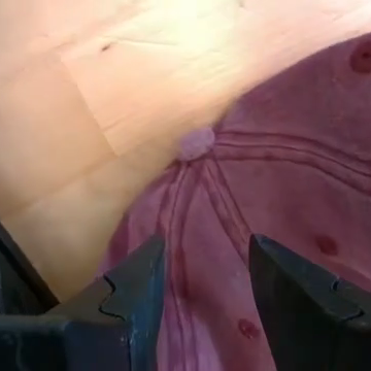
the maroon hat at (340, 155) horizontal side vs hand:
right
axial distance tip to the maroon hat at (340, 155):
2.5cm
